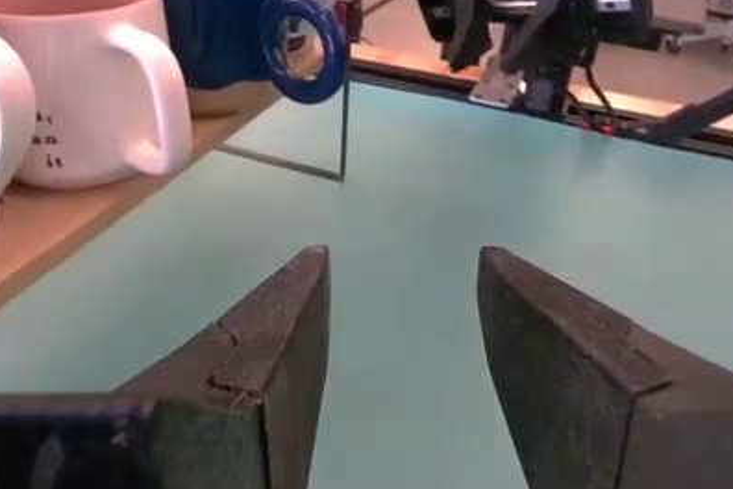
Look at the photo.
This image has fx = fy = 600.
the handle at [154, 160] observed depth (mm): 281
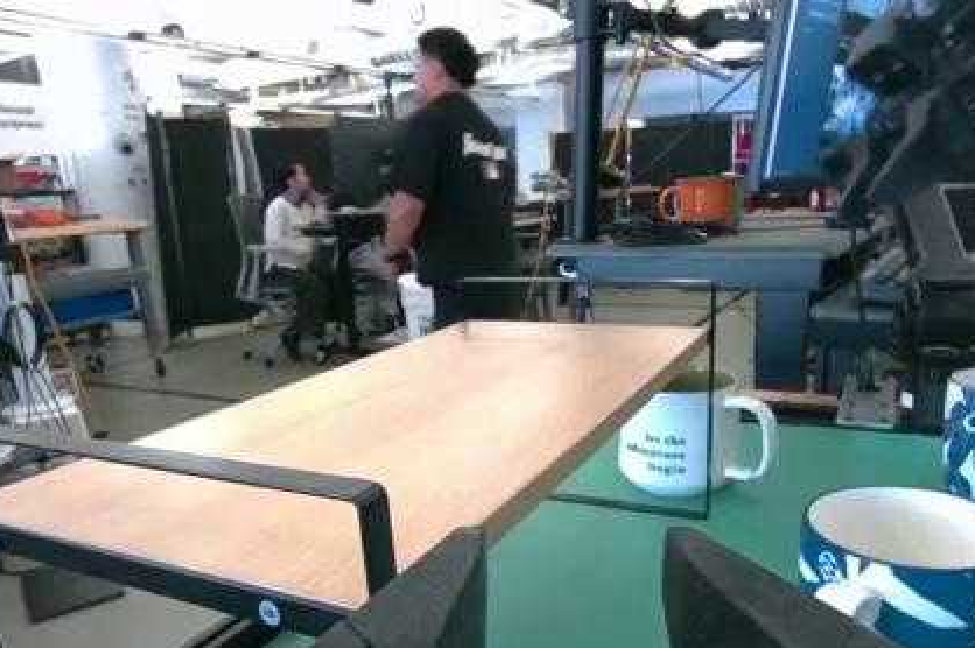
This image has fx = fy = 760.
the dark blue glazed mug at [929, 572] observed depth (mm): 271
